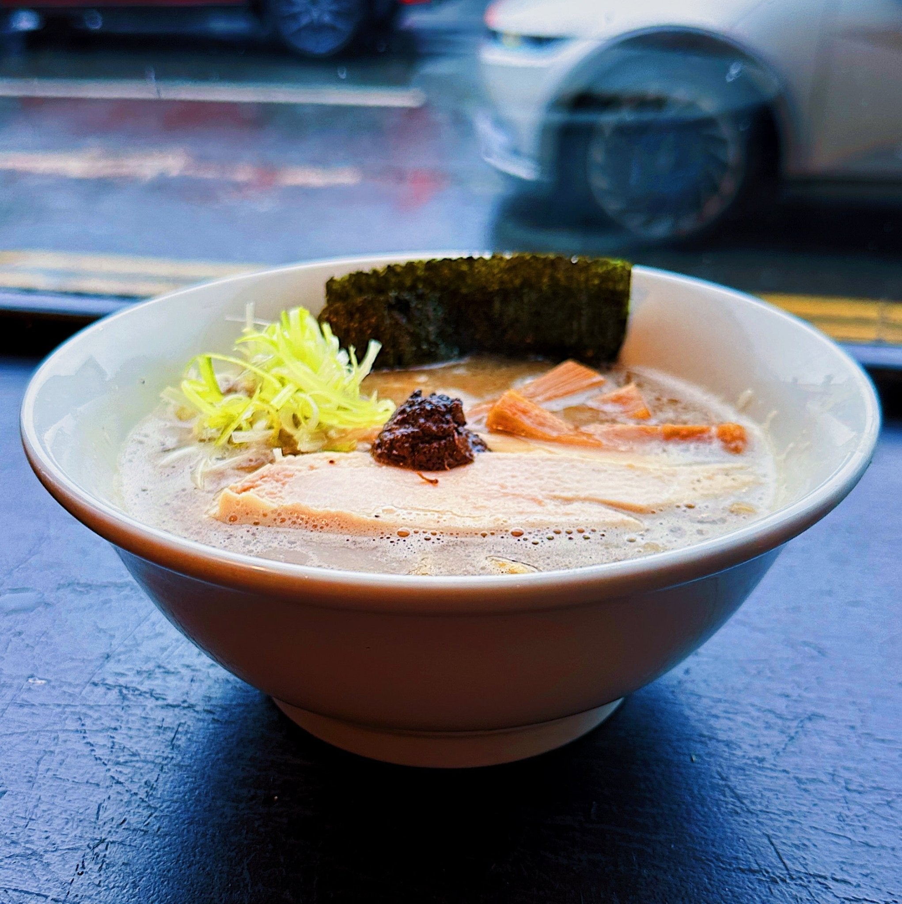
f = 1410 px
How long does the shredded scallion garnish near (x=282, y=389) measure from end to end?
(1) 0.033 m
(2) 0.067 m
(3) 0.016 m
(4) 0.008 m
2
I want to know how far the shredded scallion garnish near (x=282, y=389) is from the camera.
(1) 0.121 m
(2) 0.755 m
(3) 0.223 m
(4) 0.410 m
4
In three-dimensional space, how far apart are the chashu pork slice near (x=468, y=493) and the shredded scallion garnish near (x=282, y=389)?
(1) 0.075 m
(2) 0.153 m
1
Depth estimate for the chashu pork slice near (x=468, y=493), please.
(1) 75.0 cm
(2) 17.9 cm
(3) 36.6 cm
3
